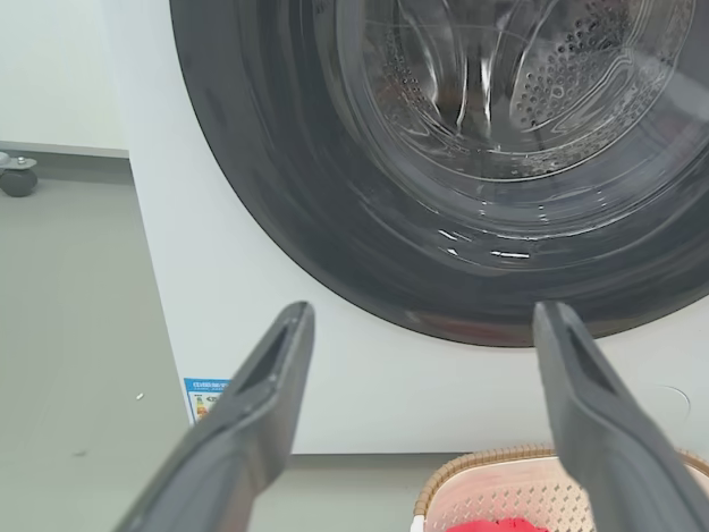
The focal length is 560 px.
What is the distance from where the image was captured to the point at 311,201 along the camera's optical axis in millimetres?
428

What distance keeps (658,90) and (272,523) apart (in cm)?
54.8

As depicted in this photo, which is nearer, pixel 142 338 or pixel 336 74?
pixel 336 74

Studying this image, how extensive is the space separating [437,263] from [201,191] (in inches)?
7.60

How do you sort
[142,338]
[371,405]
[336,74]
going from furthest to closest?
[142,338]
[371,405]
[336,74]

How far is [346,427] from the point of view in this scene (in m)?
0.598

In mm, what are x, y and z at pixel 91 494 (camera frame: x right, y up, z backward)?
(-282, -246, -608)

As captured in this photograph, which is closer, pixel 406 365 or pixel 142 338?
pixel 406 365

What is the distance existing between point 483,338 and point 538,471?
142mm

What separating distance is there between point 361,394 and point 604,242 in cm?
28.3

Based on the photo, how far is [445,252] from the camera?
0.447 m

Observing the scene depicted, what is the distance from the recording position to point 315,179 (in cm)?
42.2

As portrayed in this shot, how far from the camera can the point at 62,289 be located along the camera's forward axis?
0.916 metres

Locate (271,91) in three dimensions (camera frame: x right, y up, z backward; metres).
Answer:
(-0.054, 0.118, -0.390)

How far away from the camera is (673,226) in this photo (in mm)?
423

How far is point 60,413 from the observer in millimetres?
704

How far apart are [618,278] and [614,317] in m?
0.036

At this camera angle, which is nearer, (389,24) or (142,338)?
(389,24)

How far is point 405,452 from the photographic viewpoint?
0.623 meters

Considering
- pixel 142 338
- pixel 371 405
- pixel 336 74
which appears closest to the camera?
pixel 336 74

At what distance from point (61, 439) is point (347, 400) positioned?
13.99 inches

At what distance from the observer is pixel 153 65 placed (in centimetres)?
39.6

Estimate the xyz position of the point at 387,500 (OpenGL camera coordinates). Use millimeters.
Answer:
(37, -261, -596)
